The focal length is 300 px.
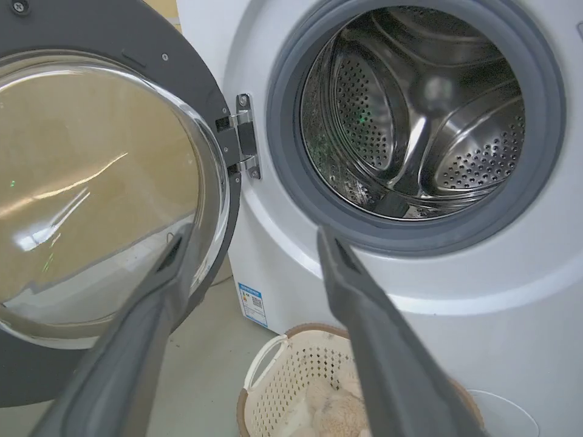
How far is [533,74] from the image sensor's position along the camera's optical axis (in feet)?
0.921

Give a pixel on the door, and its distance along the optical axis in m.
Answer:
[65,23], 0.280 m

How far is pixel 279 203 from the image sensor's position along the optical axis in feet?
1.726

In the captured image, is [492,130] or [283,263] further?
[492,130]

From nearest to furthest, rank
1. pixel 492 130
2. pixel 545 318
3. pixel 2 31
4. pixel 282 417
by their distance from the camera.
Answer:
1. pixel 2 31
2. pixel 545 318
3. pixel 282 417
4. pixel 492 130

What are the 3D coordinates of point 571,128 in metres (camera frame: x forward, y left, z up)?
(0.288, -0.252, 0.082)

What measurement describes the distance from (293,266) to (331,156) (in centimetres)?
35.9

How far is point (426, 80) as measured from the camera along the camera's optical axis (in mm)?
666

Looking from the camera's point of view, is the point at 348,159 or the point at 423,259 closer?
the point at 423,259

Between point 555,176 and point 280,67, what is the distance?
1.094ft

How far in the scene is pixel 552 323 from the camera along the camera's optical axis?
35.5 centimetres

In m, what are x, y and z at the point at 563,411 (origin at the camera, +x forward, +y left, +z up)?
(0.393, -0.342, -0.243)

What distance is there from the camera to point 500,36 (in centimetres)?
27.9

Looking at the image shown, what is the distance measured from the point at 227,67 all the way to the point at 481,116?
20.62 inches

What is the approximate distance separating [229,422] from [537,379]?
0.492 meters

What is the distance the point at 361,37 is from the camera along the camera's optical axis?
0.683 metres

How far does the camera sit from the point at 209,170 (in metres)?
0.439

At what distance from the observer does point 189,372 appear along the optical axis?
653 mm
